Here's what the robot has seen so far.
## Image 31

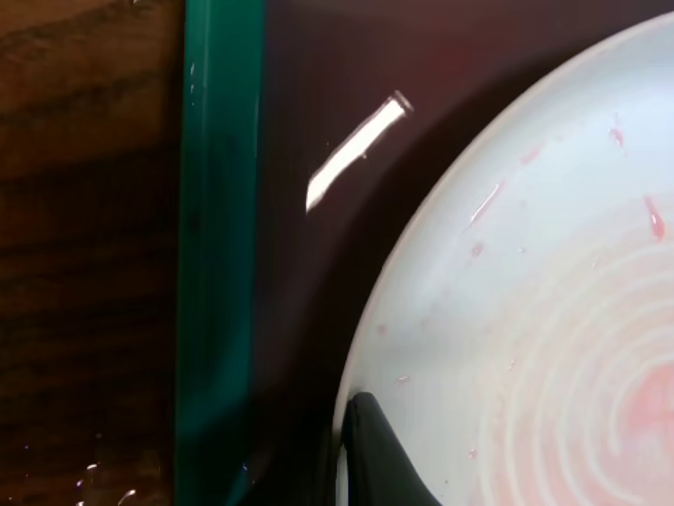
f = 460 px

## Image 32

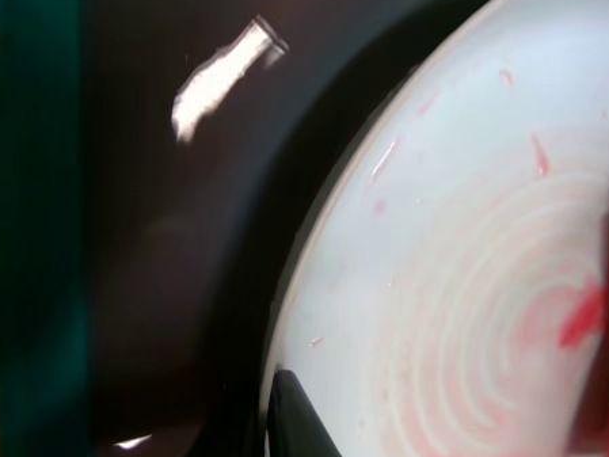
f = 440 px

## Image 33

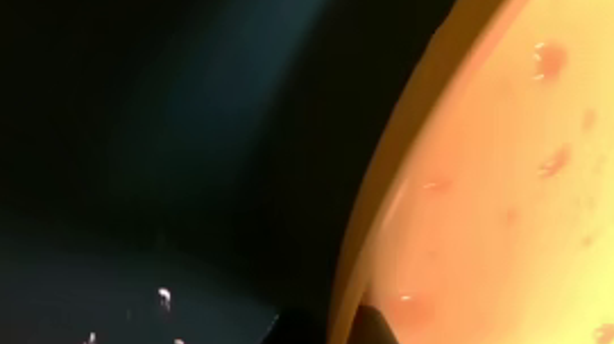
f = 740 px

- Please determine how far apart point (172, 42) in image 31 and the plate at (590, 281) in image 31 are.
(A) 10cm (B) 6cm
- (A)
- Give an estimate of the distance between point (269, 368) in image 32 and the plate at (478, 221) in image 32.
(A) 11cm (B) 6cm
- (B)
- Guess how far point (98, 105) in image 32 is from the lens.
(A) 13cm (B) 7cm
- (B)
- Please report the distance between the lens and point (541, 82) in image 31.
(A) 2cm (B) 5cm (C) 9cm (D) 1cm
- (C)
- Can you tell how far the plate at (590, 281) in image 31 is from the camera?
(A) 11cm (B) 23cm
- (A)
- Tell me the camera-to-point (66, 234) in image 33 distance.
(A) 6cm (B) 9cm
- (B)
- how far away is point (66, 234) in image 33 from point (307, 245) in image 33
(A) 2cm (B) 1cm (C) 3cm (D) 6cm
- (C)
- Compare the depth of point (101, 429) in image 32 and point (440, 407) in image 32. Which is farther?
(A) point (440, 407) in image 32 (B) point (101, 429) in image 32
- (A)
